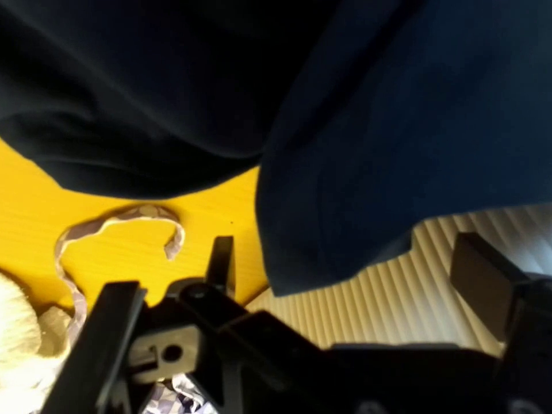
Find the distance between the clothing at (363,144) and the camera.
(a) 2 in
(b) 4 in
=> (b)
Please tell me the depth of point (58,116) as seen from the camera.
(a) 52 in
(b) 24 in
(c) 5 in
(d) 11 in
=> (c)
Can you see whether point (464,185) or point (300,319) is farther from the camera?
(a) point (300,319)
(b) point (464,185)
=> (a)
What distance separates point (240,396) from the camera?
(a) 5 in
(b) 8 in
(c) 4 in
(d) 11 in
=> (c)
